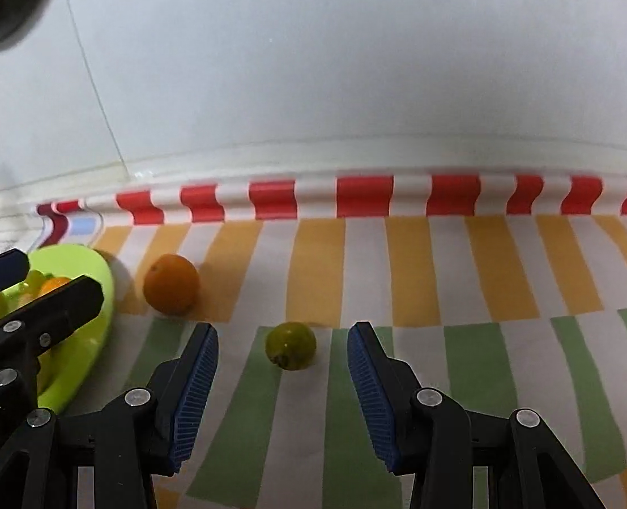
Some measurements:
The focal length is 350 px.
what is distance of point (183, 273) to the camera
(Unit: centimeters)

22.0 cm

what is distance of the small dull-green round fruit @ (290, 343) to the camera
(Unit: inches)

7.2 in

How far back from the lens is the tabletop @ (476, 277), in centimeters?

22.7 cm

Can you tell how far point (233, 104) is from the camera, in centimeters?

25.4 cm

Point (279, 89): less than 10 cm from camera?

No

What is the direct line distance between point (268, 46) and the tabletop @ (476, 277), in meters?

0.222 m

